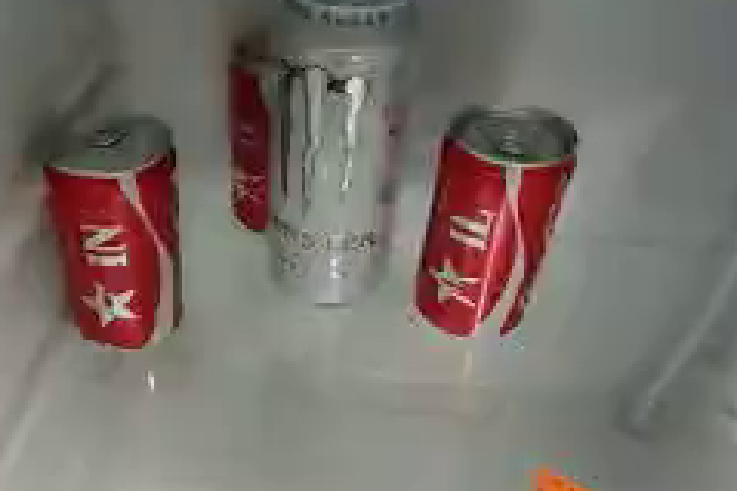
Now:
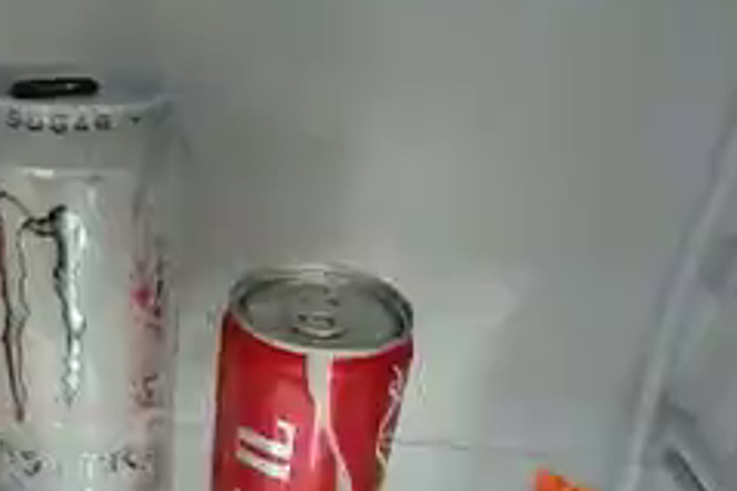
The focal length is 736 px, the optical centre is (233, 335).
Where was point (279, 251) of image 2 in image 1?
[481, 92]
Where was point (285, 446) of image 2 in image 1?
[484, 227]
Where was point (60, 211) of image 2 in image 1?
[350, 76]
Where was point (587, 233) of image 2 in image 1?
[722, 66]
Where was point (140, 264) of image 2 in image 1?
[395, 108]
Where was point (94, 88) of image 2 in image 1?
out of view
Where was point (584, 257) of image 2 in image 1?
[717, 86]
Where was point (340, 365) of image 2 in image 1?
[526, 173]
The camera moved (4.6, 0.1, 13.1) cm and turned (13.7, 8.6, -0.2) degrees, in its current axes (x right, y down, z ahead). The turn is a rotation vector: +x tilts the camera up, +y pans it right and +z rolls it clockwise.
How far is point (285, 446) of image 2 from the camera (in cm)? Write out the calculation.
Match in image 1: (484, 227)
Lens distortion: small
Corrected for the turn = (484, 227) rotated by (-13.7, -8.6, 0.2) degrees = (364, 406)
Shift in x = 364 - 285 = 79 px
Pixels from centre = 364 - 233 = 131 px
Depth = (focal length * move right - pixels from centre * move ahead) / shift = (736 * 4.6 - 131 * 13.1) / 79 = (3385.6 - 1716.1) / 79 = 1669.5 / 79 = 21.1 cm
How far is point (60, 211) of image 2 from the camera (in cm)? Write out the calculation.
Match in image 1: (350, 76)
Lens distortion: small
Corrected for the turn = (350, 76) rotated by (-13.7, -8.6, 0.2) degrees = (235, 264)
Shift in x = 235 - 60 = 175 px
Pixels from centre = 235 - 233 = 2 px
Depth = (focal length * move right - pixels from centre * move ahead) / shift = (736 * 4.6 - 2 * 13.1) / 175 = (3385.6 - 26.2) / 175 = 3359.4 / 175 = 19.2 cm
